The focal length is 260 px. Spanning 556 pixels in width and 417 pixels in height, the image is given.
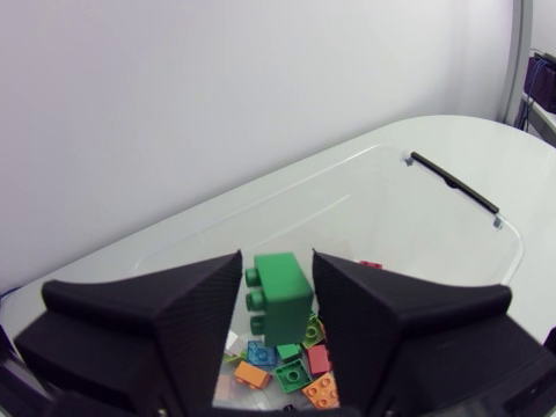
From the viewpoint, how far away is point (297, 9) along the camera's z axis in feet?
1.194

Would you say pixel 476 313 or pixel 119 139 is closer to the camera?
pixel 476 313

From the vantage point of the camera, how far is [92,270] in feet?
1.322

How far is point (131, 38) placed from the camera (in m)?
0.277

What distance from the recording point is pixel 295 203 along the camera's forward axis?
0.770ft

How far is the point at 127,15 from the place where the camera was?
0.820 ft

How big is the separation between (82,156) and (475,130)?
3.036ft

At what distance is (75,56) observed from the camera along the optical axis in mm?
243

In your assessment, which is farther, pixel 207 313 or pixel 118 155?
pixel 118 155

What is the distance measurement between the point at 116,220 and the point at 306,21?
1.699 ft

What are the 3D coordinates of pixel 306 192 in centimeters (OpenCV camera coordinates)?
(2.5, -1.4, 23.5)

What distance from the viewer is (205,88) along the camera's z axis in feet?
1.265

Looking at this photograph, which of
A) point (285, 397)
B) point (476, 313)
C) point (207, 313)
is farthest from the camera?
point (285, 397)

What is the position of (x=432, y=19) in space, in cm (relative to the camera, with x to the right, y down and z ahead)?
(43.9, -51.9, 49.5)

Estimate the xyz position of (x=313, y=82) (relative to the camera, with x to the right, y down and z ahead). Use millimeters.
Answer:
(71, -248, 475)

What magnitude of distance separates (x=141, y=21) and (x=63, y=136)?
0.708 ft

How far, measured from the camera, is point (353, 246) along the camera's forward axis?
0.315 metres

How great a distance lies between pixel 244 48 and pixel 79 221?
439 millimetres

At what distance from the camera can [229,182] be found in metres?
0.523

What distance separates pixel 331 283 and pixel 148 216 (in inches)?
18.59

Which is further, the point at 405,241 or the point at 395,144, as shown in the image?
the point at 395,144

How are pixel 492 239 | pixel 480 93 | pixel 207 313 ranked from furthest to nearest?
pixel 480 93 > pixel 492 239 > pixel 207 313

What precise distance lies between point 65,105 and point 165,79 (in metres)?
0.169
